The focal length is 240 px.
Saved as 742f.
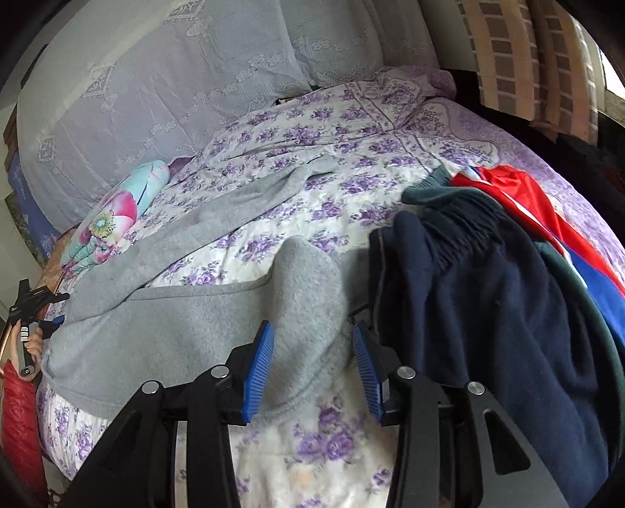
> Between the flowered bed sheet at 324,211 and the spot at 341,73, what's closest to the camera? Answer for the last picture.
the flowered bed sheet at 324,211
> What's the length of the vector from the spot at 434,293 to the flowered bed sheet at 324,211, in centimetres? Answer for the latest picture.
23.4 cm
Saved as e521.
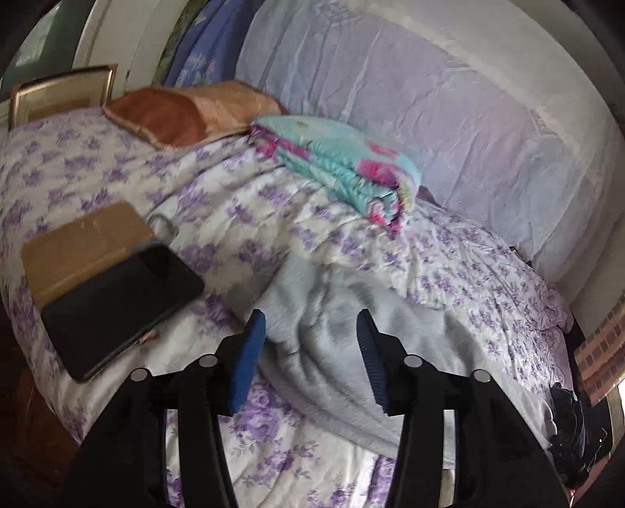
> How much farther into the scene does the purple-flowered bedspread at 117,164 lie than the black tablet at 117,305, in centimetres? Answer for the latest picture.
12.8 cm
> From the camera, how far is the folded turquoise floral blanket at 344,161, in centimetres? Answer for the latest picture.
49.9 cm
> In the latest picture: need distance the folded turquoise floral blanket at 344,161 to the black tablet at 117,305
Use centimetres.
49.1 cm
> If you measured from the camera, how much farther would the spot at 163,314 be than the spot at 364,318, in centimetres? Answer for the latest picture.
6.2 cm
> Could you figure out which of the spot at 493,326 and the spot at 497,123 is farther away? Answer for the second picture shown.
the spot at 497,123
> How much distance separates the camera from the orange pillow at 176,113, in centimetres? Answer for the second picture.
39.7 cm
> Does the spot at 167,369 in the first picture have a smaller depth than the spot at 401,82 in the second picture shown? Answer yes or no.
yes
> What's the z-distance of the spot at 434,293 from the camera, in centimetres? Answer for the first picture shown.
12.8 cm
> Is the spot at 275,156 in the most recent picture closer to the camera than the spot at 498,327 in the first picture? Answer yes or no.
no
